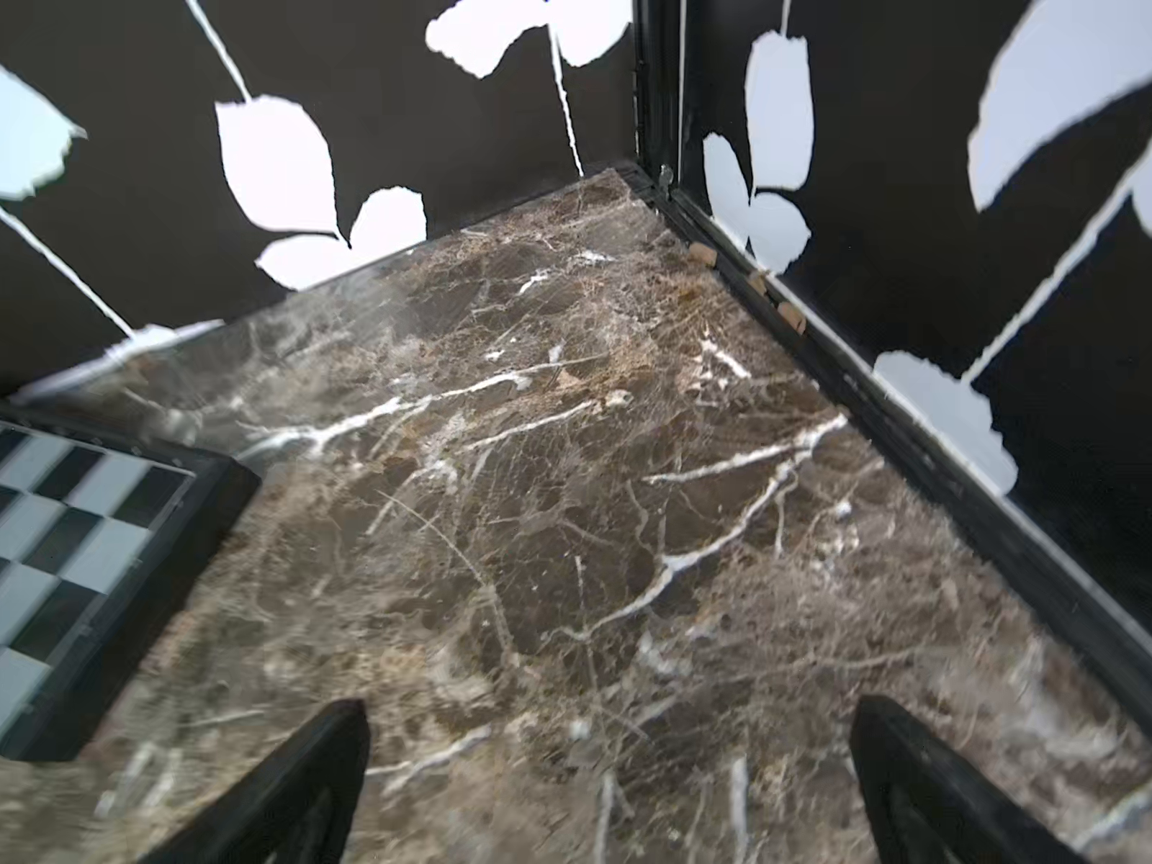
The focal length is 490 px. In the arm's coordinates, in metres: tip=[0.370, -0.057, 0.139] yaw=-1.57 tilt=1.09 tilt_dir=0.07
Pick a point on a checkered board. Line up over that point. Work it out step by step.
Checkered board: pixel (45, 511)
Going straight down, the gripper lands at: (641, 772)
Offset right in the picture ≈ -0.321 m
Offset up in the picture ≈ 0.108 m
Picture right, in the arm's axes = (cos(yaw), sin(yaw)) = (cos(-1.57), sin(-1.57)) = (0.001, -1.000)
Picture up, in the arm's axes = (-sin(yaw), cos(yaw)) = (1.000, 0.001)
Move = offset right × picture right + offset up × picture up = -0.321 × (0.001, -1.000) + 0.108 × (1.000, 0.001) = (0.108, 0.321) m
New position = tip + move = (0.370, -0.057) + (0.108, 0.321) = (0.478, 0.264) m
Distance to move = √(0.108² + 0.321²) = 0.339 m
Lined up to begin with (within 0.02 m)? 0.339 ≥ 0.02, so no
